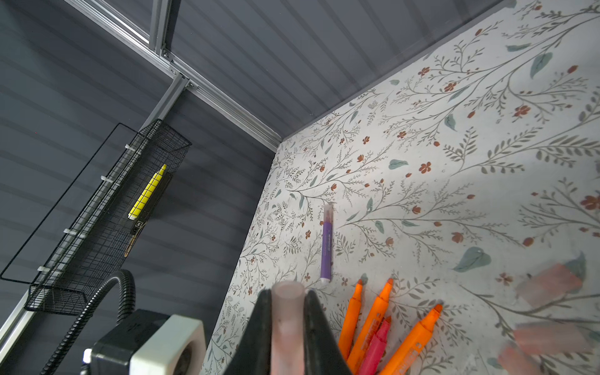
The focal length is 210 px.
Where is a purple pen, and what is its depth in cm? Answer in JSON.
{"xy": [328, 210], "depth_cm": 40.1}
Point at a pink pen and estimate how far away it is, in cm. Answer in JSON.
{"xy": [376, 350], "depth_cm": 23.2}
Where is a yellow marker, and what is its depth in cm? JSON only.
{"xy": [155, 180], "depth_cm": 44.9}
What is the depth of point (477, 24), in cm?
33.4
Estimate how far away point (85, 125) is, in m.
0.512
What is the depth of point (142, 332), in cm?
11.1
